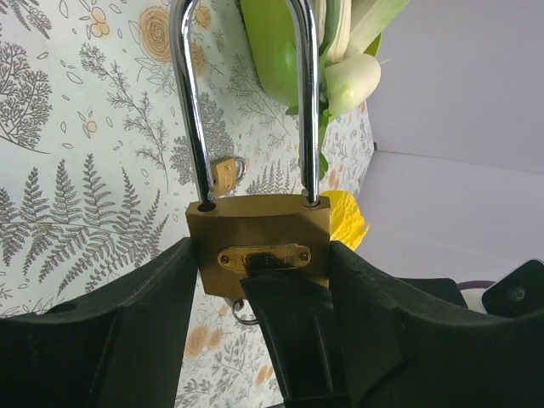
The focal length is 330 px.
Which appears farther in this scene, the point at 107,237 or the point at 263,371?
the point at 263,371

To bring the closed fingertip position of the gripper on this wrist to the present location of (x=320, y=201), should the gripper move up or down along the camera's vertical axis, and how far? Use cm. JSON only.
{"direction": "up", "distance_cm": 2.0}

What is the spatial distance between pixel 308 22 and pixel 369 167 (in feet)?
3.06

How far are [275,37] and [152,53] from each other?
0.391ft

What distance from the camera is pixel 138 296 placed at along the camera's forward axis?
0.08 metres

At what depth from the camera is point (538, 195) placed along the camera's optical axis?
798mm

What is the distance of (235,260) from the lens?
0.14 meters

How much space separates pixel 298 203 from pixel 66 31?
0.18 m

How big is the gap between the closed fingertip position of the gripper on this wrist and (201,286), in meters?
0.26

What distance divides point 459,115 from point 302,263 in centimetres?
77.9

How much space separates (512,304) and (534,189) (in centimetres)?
82.2

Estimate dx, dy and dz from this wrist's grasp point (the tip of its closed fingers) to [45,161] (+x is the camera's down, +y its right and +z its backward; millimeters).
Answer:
(-47, -137, -58)

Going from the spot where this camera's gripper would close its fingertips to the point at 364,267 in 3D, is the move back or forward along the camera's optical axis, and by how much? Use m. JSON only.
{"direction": "back", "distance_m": 0.042}

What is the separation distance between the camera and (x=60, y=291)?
23.5cm

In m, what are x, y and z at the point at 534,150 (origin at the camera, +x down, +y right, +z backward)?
(-0.131, 0.616, -0.755)

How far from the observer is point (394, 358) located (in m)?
0.07

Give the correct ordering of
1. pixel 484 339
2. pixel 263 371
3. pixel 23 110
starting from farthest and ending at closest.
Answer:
1. pixel 263 371
2. pixel 23 110
3. pixel 484 339

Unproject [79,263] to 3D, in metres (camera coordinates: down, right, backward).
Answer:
(0.041, -0.137, -0.243)

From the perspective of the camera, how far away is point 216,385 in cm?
46.2

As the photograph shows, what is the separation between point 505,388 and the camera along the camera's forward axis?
4.4 centimetres

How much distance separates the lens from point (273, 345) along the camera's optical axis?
0.15 meters

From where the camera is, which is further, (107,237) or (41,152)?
(107,237)

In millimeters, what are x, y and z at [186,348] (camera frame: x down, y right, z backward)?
(164, -91, -383)

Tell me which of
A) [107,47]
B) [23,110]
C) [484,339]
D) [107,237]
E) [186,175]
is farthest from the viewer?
[186,175]

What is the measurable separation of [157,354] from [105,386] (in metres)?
0.03

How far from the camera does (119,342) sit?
69 millimetres

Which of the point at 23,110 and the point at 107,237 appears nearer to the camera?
the point at 23,110
